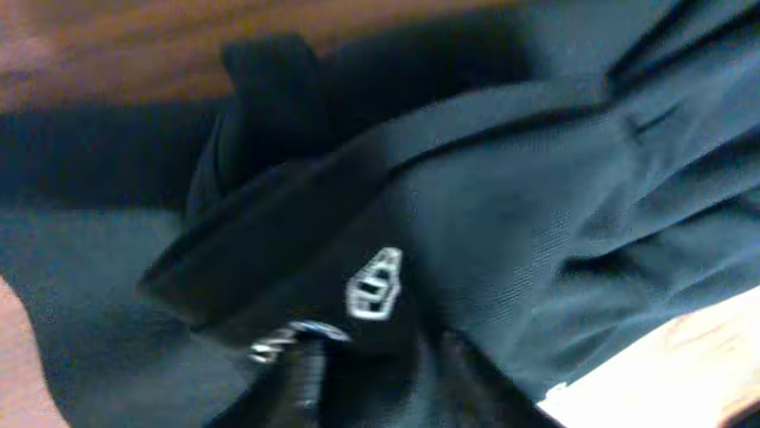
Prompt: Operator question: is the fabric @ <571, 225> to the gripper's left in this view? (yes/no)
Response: No.

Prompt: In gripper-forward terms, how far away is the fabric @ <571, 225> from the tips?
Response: Approximately 1.7 inches.

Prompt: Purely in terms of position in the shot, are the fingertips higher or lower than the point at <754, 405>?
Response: Higher.

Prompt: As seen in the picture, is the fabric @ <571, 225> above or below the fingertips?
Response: Above.

